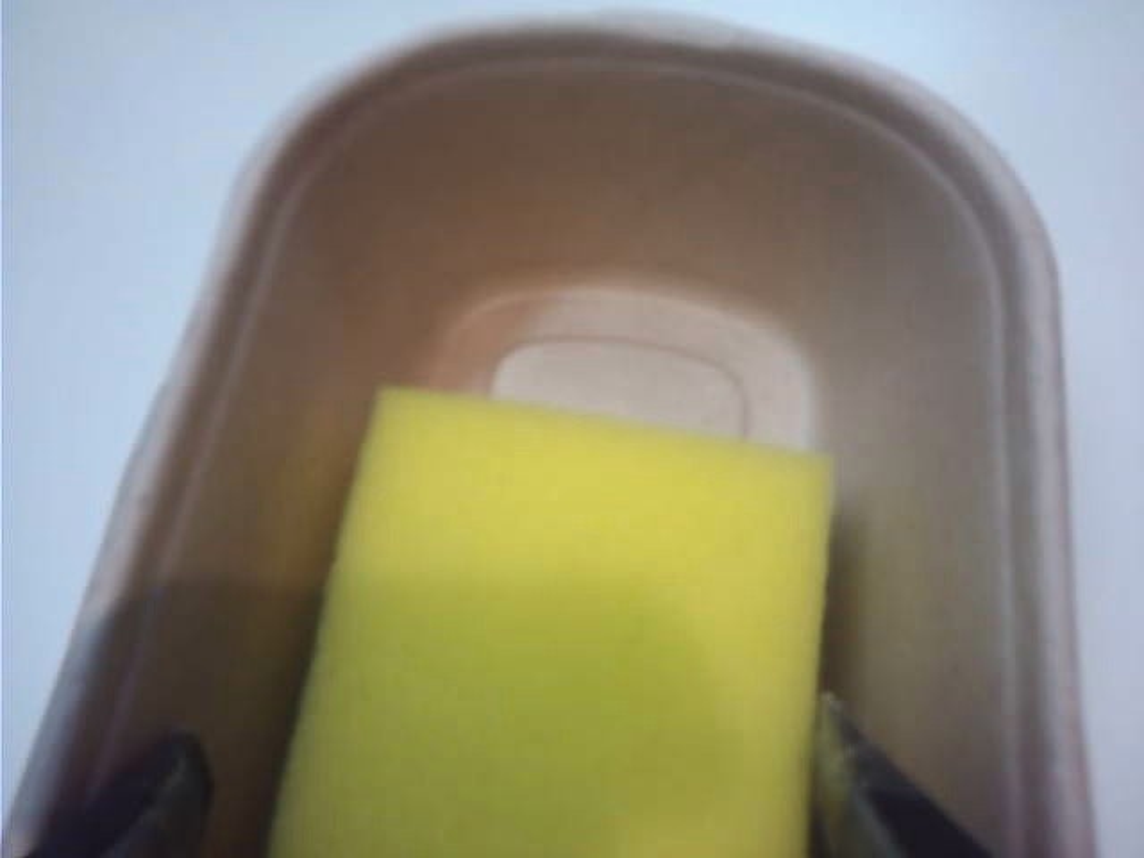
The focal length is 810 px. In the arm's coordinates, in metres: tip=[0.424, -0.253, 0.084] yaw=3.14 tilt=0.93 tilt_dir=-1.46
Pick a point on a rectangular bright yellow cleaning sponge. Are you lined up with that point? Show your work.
Rectangular bright yellow cleaning sponge: at (565, 665)
Spot straight below the gripper: (519, 758)
Offset right in the image ≈ 0.005 m
Offset up in the image ≈ 0.011 m
Image right, in the arm's axes = (cos(yaw), sin(yaw)) = (cos(3.14), sin(3.14)) = (-1.000, 0.002)
Image up, in the arm's axes = (-sin(yaw), cos(yaw)) = (-0.002, -1.000)
Move = offset right * image right + offset up * image up = 0.005 * (-1.000, 0.002) + 0.011 * (-0.002, -1.000) = (-0.005, -0.011) m
New position = tip + move = (0.424, -0.253) + (-0.005, -0.011) = (0.419, -0.264) m
Distance to move = sqrt((-0.005)^2 + (-0.011)^2) = 0.012 m
Lined up (within 0.02 m)? 0.012 < 0.02, so yes
